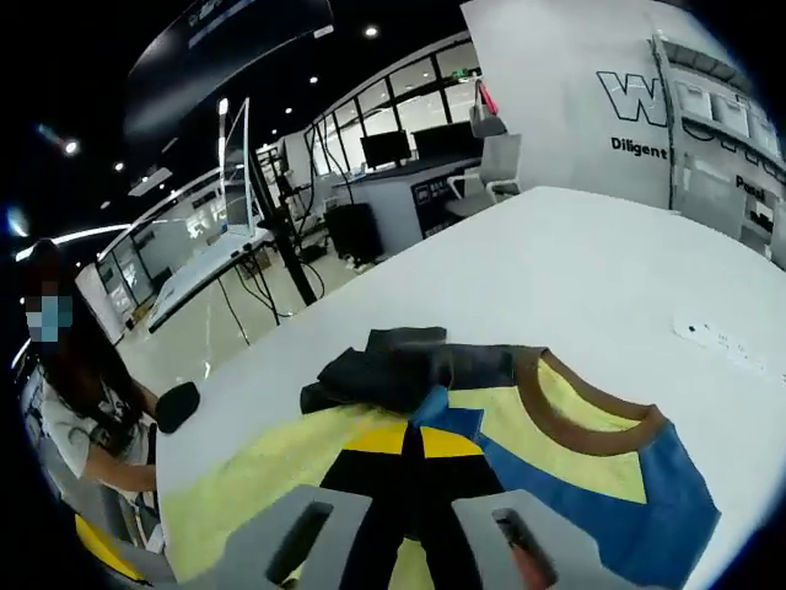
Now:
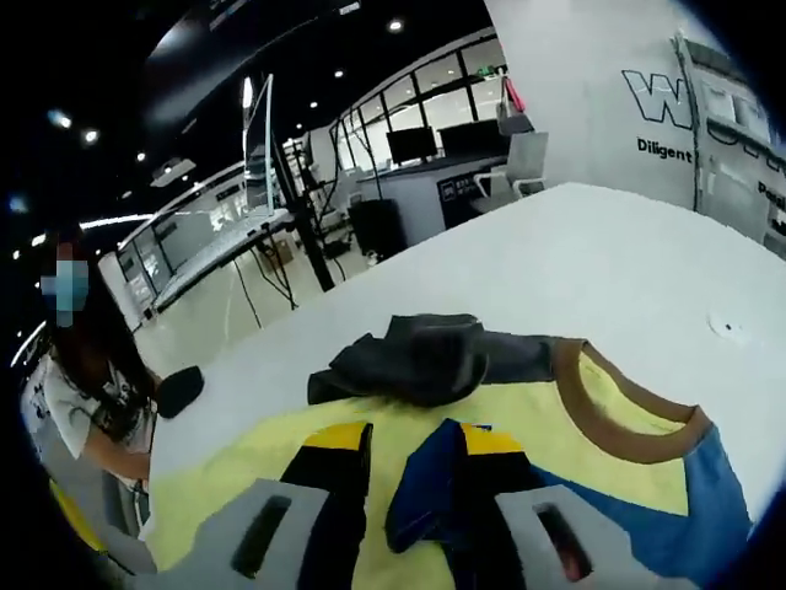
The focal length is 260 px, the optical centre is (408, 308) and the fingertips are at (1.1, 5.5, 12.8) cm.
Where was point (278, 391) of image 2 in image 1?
[272, 403]
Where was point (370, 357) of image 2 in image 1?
[352, 369]
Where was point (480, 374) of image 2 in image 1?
[448, 383]
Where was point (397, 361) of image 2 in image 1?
[376, 373]
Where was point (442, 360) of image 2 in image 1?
[415, 373]
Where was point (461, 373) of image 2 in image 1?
[430, 383]
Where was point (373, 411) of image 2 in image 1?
[358, 417]
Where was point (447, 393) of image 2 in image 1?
[419, 401]
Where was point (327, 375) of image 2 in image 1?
[316, 387]
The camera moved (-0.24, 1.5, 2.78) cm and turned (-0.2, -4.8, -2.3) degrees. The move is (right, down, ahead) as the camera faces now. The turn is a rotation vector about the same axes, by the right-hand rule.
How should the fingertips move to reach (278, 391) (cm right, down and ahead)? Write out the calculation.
In image 1: (272, 403)
Lens distortion: too large to triangulate
Depth ≈ 22.5 cm
Right of the camera ≈ -12.9 cm
Down from the camera ≈ 8.2 cm
From the fingertips = (right, down, depth) − fingertips = (-12.9, 8.2, 22.5) − (1.1, 5.5, 12.8) = (-14.0, 2.7, 9.7) cm
Between the fingers? no
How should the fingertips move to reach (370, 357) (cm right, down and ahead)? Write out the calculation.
In image 1: (352, 369)
Lens distortion: small
Without the rotation = (352, 369) rotated by (0.2, 4.8, 2.3) degrees = (372, 365)
Shift in y = 365 − 357 = 8 px, too small to triangulate
Depth ≈ 19.7 cm
Right of the camera = (x − centre x) × depth / focal length = (370 − 408) × 19.7 / 260 = -2.9 cm
Down from the camera = (y − centre y) × depth / focal length = (357 − 308) × 19.7 / 260 = 3.7 cm
From the fingertips = (right, down, depth) − fingertips = (-2.9, 3.7, 19.7) − (1.1, 5.5, 12.8) = (-4.0, -1.8, 6.9) cm
Between the fingers? no
